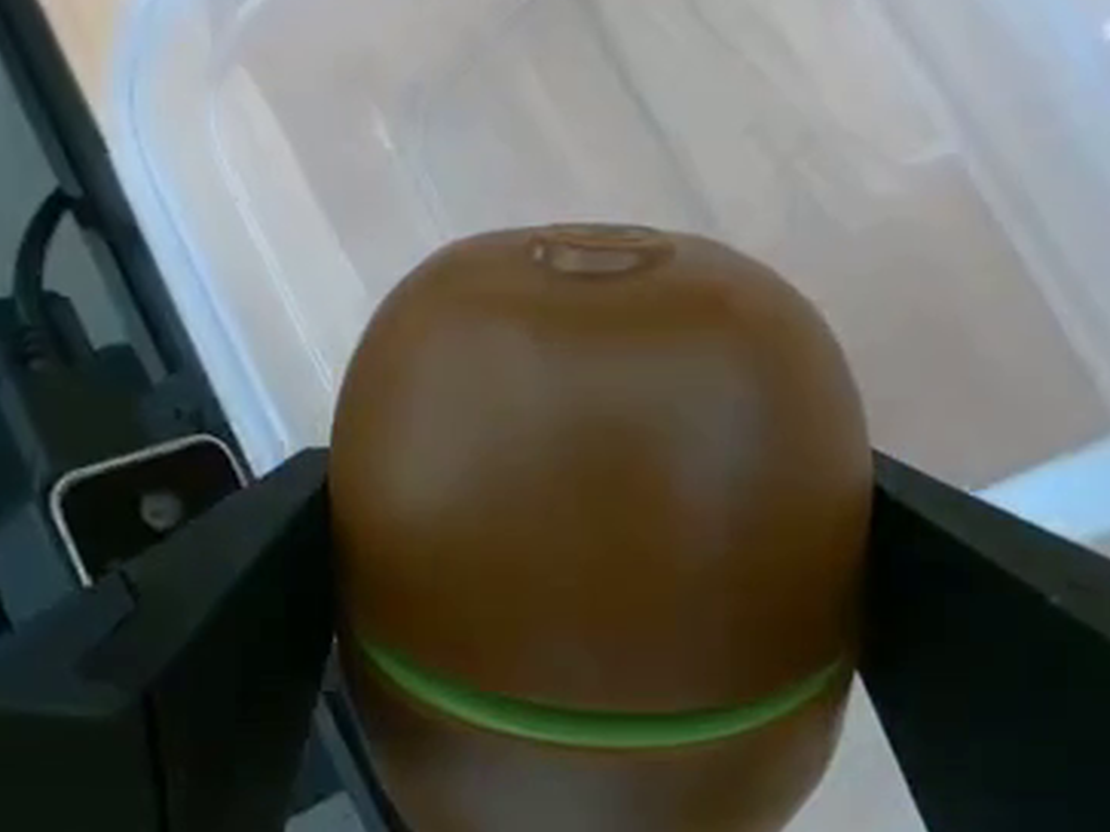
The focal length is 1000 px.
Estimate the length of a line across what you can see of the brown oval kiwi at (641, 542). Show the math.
Actual size ≈ 4.7 cm
Opposite edges: (337, 542), (866, 542)
Apparent size = 866 - 337 = 529 px
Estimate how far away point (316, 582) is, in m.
0.093
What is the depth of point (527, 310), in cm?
8.6
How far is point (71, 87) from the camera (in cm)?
23.2
